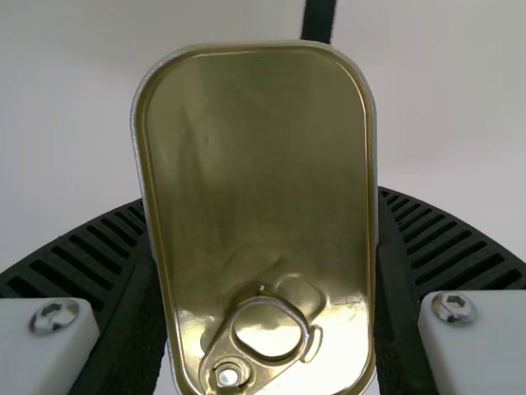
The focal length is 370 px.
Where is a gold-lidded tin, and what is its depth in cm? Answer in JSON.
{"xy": [253, 136], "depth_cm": 8.4}
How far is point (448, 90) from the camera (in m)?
0.248
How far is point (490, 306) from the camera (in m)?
0.063
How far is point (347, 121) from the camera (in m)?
0.086
